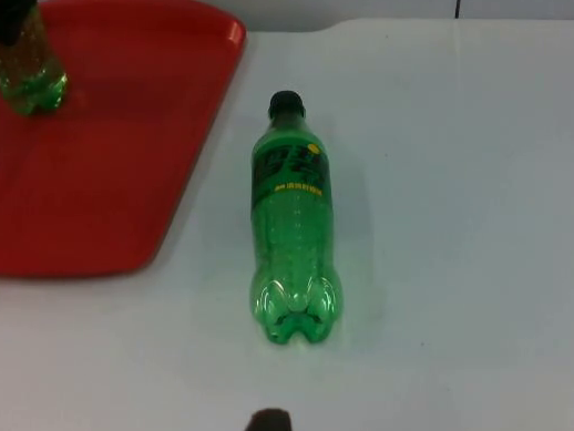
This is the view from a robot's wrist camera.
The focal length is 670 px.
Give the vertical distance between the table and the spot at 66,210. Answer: ~0 mm.
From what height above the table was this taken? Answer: ~386 mm.
